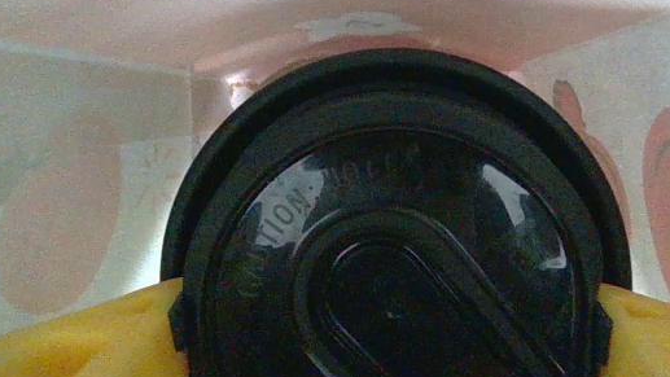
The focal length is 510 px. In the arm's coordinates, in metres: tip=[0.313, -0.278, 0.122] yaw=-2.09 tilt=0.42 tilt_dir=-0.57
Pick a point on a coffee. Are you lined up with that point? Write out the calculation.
Coffee: at (394, 241)
Where the gripper would land: (387, 310)
Offset right in the picture: about 0.001 m
Offset up in the picture: about 0.016 m
Picture right, in the arm's axes = (cos(yaw), sin(yaw)) = (cos(-2.09), sin(-2.09)) = (-0.496, -0.868)
Picture up, in the arm's axes = (-sin(yaw), cos(yaw)) = (0.868, -0.496)
Move = offset right * picture right + offset up * picture up = 0.001 * (-0.496, -0.868) + 0.016 * (0.868, -0.496) = (0.013, -0.009) m
New position = tip + move = (0.313, -0.278) + (0.013, -0.009) = (0.326, -0.287) m
Length of the move = sqrt(0.013^2 + (-0.009)^2) = 0.016 m
Lined up (within 0.02 m)? 0.016 < 0.02, so yes
